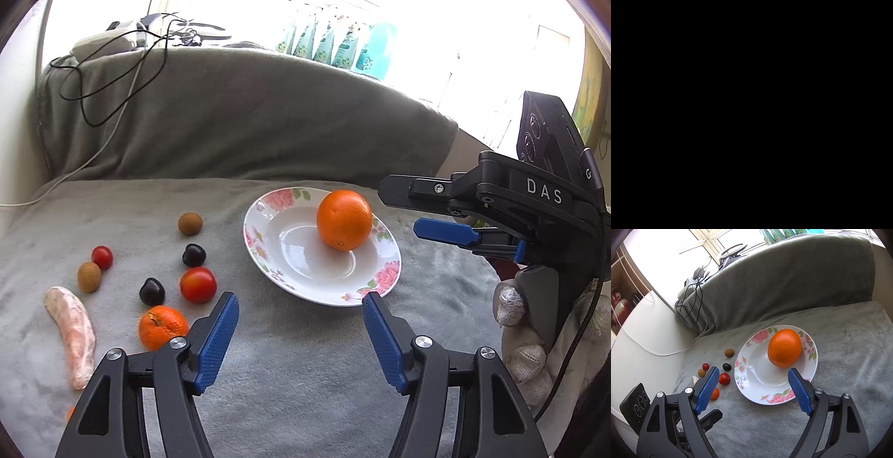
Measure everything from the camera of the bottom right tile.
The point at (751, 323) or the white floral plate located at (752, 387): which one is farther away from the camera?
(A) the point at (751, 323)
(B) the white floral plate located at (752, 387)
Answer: (A)
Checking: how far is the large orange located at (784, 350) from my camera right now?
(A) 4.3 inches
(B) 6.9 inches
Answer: (B)
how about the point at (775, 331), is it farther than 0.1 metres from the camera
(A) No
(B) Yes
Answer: (B)
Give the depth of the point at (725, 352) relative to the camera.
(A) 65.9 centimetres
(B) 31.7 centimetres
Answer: (B)
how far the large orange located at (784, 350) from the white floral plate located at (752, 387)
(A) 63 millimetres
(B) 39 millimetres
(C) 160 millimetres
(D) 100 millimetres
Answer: (D)
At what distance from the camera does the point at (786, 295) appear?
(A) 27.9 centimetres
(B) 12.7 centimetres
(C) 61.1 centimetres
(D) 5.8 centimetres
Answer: (A)
